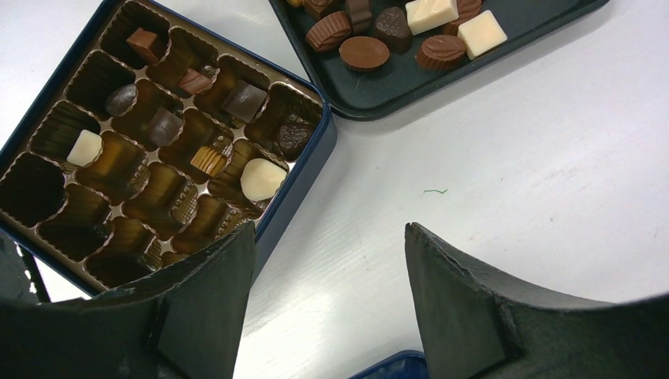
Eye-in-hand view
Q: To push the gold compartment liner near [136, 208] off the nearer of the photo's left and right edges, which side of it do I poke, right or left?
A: Right.
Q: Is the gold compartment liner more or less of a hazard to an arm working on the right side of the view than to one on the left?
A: Less.
